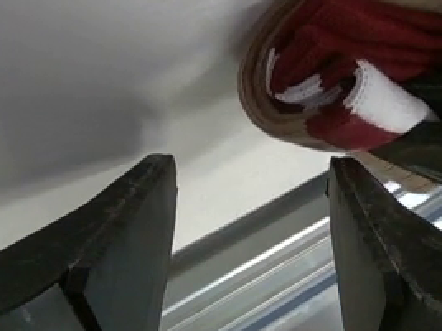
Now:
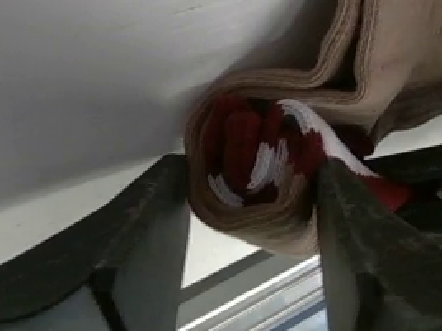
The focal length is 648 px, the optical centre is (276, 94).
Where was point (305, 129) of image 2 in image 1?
moved
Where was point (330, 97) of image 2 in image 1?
moved
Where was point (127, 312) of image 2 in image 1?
on the gripper
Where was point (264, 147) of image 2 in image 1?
moved
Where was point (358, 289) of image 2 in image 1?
on the gripper
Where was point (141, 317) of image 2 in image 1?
on the gripper
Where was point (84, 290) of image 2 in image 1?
on the gripper
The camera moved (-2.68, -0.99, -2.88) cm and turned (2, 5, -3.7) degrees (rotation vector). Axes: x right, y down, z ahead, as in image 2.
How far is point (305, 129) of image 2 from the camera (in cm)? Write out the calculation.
In image 1: it moved, so can't triangulate
Depth ≈ 14.5 cm
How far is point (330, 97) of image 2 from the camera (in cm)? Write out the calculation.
In image 1: it moved, so can't triangulate
Depth ≈ 15.4 cm
